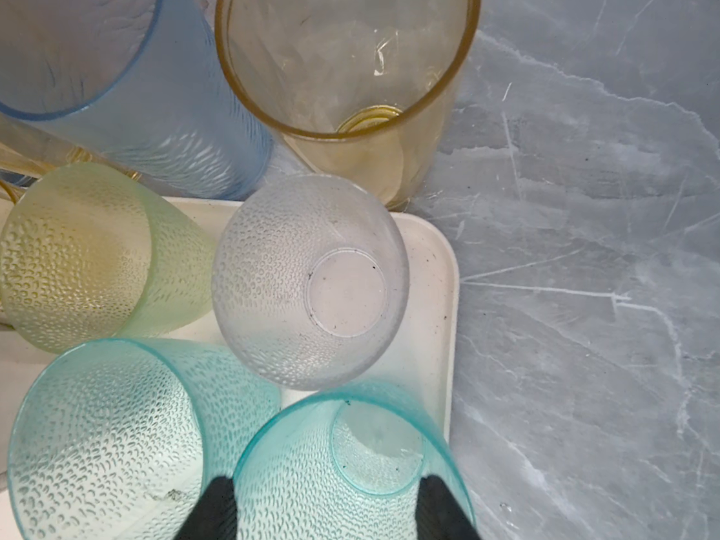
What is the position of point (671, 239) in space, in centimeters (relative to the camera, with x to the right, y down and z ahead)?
(16.6, -1.6, 24.4)

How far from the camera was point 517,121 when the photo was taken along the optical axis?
0.855ft

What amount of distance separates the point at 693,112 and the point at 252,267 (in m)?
0.253

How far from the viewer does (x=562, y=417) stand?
0.241 metres

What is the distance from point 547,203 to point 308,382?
17.3 cm

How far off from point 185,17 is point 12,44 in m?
0.077

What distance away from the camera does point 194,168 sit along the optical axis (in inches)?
8.53

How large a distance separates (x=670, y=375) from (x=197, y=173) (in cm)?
26.4

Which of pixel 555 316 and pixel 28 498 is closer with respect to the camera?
pixel 28 498

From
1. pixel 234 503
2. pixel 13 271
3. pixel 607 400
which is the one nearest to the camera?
pixel 234 503

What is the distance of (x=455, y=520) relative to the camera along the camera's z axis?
0.267 feet

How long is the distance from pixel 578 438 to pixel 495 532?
6.3 centimetres

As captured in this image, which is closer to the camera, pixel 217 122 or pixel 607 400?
pixel 217 122

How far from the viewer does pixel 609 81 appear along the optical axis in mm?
256

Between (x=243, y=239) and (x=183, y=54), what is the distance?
0.069m

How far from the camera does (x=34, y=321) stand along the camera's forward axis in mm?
178

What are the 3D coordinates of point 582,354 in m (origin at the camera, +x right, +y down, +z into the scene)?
(0.118, 0.042, 0.243)

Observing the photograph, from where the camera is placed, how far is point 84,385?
172mm

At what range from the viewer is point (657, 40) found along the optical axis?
255mm

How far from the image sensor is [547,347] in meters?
0.246

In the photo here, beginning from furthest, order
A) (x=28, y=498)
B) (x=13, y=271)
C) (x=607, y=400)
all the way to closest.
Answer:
(x=607, y=400)
(x=13, y=271)
(x=28, y=498)

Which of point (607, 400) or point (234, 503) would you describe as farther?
point (607, 400)

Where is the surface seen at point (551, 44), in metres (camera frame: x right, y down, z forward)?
(0.114, -0.127, 0.263)
